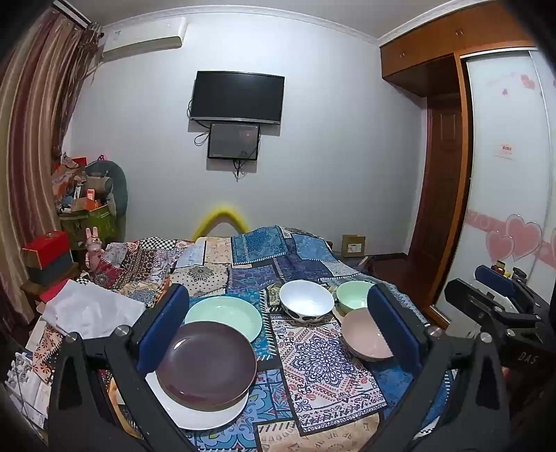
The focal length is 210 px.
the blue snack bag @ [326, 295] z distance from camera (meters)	Not in view
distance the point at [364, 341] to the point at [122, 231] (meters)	2.01
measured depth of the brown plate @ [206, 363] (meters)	0.32
